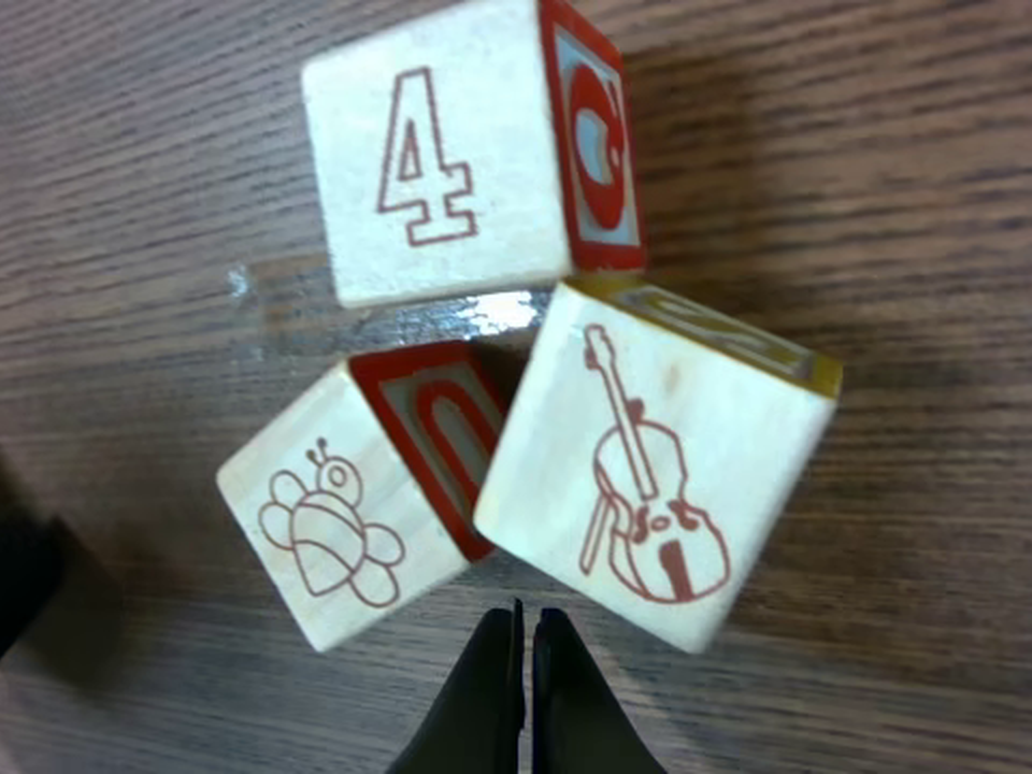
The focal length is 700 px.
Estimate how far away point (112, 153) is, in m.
0.14
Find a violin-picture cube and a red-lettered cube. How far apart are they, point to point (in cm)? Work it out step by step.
Violin-picture cube: at (674, 405), depth: about 6.8 cm
Red-lettered cube: at (469, 108), depth: about 7.1 cm
Difference in the image plane: about 3.6 cm
Depth difference = 7.1 - 6.8 = 0.3 cm
Distance = sqrt(difference in the image plane^2 + depth difference^2) = sqrt(3.6^2 + 0.3^2) = 3.6 cm
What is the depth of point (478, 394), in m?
0.10
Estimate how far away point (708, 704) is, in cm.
10.4
